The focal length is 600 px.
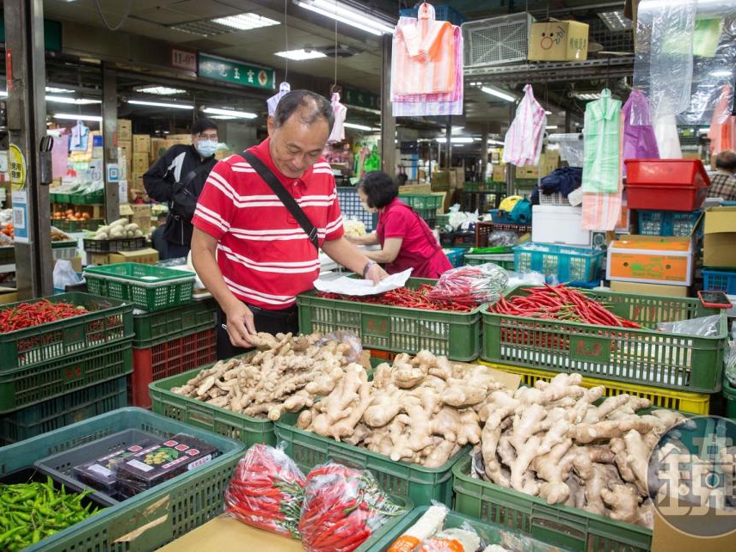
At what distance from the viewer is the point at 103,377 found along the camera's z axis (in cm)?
375

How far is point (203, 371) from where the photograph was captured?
2587 millimetres

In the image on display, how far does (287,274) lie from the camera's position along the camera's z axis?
10.2 ft

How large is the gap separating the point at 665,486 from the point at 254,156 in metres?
2.33

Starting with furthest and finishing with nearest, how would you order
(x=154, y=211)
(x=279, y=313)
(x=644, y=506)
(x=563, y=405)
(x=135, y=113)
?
(x=135, y=113)
(x=154, y=211)
(x=279, y=313)
(x=563, y=405)
(x=644, y=506)

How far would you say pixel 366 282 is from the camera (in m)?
3.18

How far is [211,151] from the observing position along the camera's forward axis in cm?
596

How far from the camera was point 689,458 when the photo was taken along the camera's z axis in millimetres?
1330

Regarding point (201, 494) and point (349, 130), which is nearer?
point (201, 494)

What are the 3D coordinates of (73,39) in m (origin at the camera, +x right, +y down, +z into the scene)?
(-4.91, -3.94, 10.03)

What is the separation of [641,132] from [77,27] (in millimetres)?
9115

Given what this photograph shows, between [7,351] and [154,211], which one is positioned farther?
[154,211]

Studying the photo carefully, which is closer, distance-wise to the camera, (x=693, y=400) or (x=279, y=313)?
(x=693, y=400)

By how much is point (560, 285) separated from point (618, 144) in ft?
8.81

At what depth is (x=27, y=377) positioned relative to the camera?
3315mm

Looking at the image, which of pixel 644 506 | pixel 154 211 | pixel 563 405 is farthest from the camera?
pixel 154 211

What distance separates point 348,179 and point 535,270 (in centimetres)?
736

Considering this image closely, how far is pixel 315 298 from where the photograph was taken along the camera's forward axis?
3.02 metres

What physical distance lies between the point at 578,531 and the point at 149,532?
3.90 ft

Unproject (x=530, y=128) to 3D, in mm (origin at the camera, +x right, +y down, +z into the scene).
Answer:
(1818, -1654, 6662)

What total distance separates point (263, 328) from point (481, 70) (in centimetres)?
499

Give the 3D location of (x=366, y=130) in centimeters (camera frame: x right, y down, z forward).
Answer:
(-5, -558, 2285)

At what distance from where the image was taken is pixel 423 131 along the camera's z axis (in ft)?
74.2
